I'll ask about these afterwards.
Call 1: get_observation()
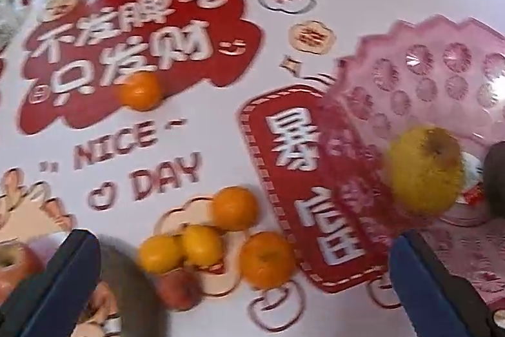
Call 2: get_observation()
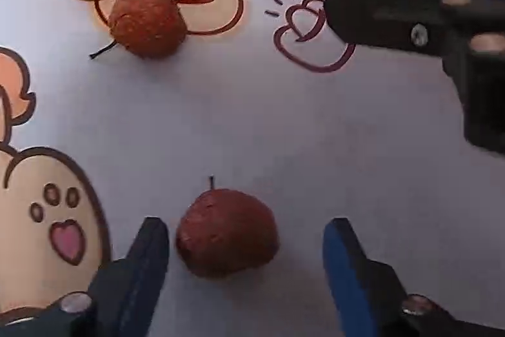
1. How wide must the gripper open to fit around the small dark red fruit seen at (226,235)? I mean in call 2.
The real-world width of the small dark red fruit seen at (226,235) is close to 3.1 centimeters.
